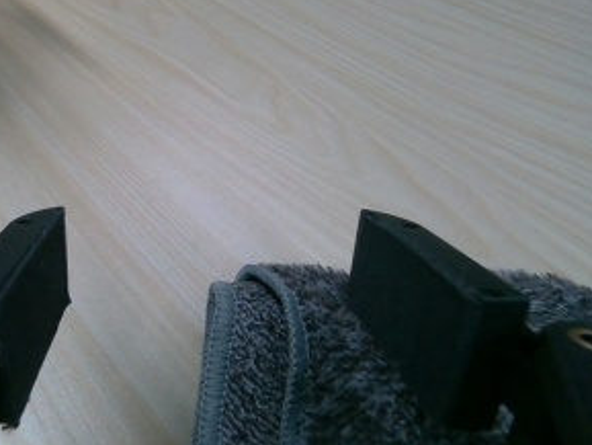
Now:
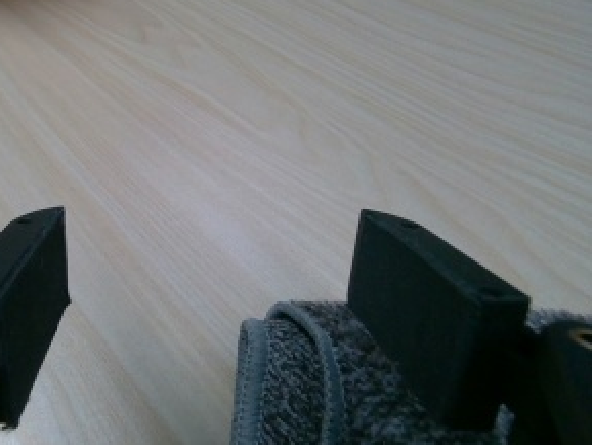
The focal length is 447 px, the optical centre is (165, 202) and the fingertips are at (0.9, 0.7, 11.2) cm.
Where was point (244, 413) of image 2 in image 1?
[211, 373]
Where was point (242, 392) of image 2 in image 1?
[209, 353]
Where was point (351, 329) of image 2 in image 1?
[318, 289]
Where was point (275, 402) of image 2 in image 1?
[241, 362]
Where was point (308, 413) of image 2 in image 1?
[273, 372]
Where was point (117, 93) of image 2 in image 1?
[88, 60]
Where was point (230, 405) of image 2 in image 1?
[198, 368]
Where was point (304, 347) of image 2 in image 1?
[271, 308]
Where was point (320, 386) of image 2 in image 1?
[286, 345]
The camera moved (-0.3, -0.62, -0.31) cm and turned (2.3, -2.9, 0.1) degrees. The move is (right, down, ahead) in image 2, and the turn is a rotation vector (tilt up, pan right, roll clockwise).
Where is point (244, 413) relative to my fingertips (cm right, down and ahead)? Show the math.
In image 1: (211, 373)
Lens distortion: small
With the camera's turn undone = (211, 373) rotated by (-2.3, 2.9, -0.1) degrees = (235, 395)
Disparity in y = 395 − 413 = -18 px
Pixels from centre = 395 − 202 = 193 px
Depth = (focal length × move down − pixels from centre × move ahead) / disparity = (447 × (-0.62) − 193 × (-0.31)) / (-18) = (-277.14 − (-59.83)) / (-18) = -217.31 / (-18) = 12.1 cm
Right of the camera = (x − centre x) × depth / focal length = (244 − 165) × 12.1 / 447 = 2.1 cm
Down from the camera = (y − centre y) × depth / focal length = (413 − 202) × 12.1 / 447 = 5.7 cm
From the fingertips = (right, down, depth) − fingertips = (2.1, 5.7, 12.1) − (0.9, 0.7, 11.2) = (1.2, 5.0, 0.9) cm
Between the fingers? no
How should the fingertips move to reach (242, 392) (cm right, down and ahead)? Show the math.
In image 1: (209, 353)
Lens distortion: small
With the camera's turn undone = (209, 353) rotated by (-2.3, 2.9, -0.1) degrees = (233, 374)
Disparity in y = 374 − 392 = -18 px
Pixels from centre = 374 − 202 = 172 px
Depth = (focal length × move down − pixels from centre × move ahead) / disparity = (447 × (-0.62) − 172 × (-0.31)) / (-18) = (-277.14 − (-53.32)) / (-18) = -223.82 / (-18) = 12.4 cm
Right of the camera = (x − centre x) × depth / focal length = (242 − 165) × 12.4 / 447 = 2.1 cm
Down from the camera = (y − centre y) × depth / focal length = (392 − 202) × 12.4 / 447 = 5.3 cm
From the fingertips = (right, down, depth) − fingertips = (2.1, 5.3, 12.4) − (0.9, 0.7, 11.2) = (1.2, 4.6, 1.2) cm
Between the fingers? no
